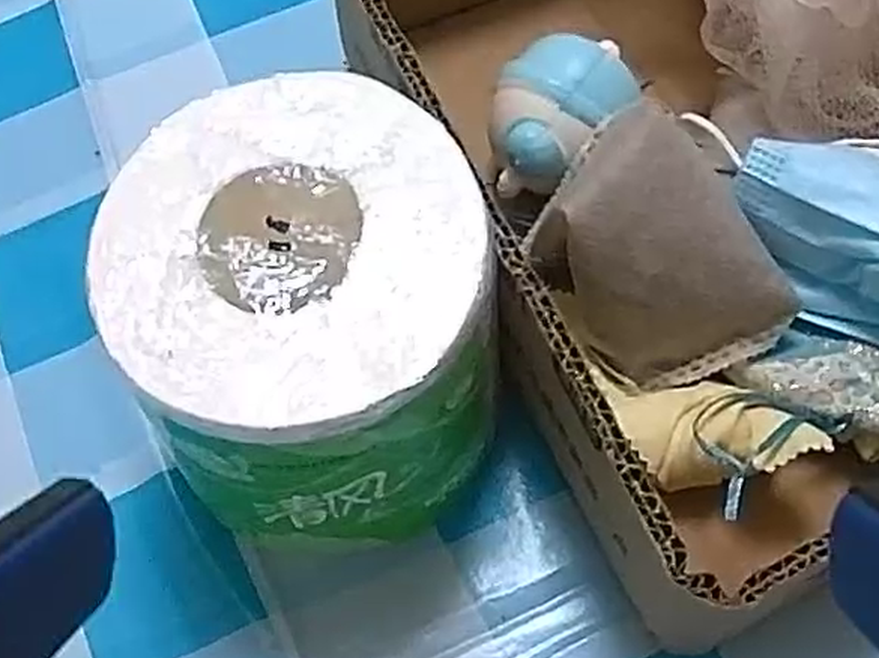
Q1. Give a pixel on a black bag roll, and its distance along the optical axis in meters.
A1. black bag roll not visible

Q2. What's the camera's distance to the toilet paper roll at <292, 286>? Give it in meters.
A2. 0.250

